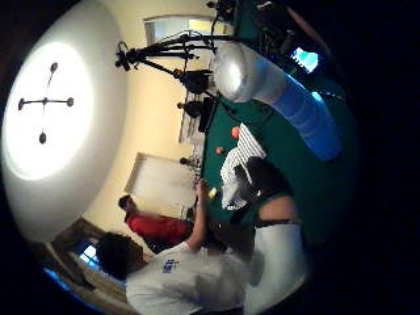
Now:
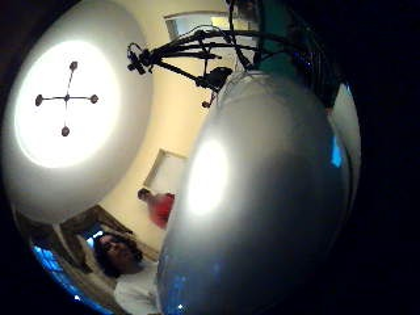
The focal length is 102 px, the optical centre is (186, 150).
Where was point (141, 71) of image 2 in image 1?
[126, 68]
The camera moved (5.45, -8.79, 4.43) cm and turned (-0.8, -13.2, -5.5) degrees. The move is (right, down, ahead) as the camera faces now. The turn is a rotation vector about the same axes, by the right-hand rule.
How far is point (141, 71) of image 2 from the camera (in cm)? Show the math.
Same point in image 1: (126, 68)
Lens distortion: too large to triangulate
Depth by eye ≈ 44.4 cm
